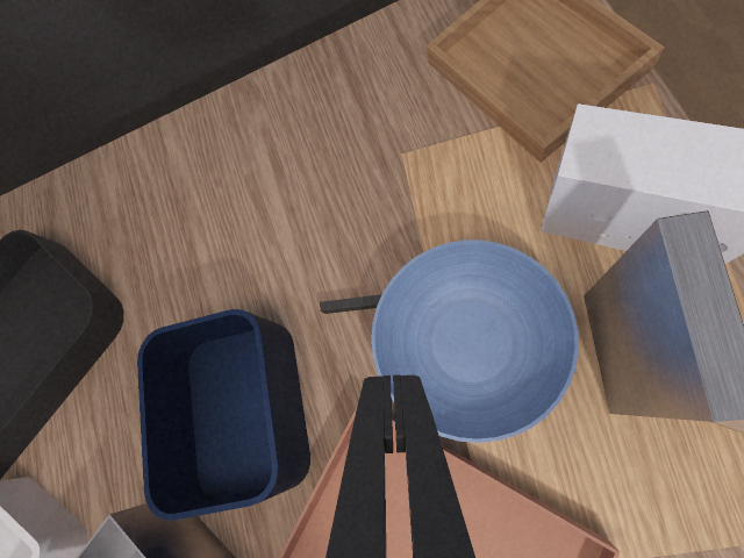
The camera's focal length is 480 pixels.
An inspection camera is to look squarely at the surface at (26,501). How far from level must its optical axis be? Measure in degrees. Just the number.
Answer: 0
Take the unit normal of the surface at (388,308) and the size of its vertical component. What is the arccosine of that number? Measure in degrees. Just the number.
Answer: 60
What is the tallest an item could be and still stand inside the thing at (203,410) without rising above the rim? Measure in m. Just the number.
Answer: 0.073
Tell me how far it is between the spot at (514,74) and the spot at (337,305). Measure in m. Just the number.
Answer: 0.302
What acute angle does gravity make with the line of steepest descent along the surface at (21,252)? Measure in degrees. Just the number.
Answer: 0
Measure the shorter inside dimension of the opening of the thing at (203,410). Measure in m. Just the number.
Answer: 0.112
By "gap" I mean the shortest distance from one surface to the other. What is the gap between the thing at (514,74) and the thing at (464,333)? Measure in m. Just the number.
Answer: 0.109
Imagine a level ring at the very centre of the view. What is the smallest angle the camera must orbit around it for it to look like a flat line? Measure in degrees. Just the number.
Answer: 71
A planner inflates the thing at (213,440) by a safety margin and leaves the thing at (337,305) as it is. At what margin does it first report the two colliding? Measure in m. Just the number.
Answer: 0.041
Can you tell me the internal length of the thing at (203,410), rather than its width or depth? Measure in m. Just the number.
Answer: 0.153
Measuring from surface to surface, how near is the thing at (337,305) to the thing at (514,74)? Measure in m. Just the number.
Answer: 0.204
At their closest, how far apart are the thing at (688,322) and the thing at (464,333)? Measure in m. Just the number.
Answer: 0.020
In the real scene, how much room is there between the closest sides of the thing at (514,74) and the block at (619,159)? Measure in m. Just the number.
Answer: 0.019
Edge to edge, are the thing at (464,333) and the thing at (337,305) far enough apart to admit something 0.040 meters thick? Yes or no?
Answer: no
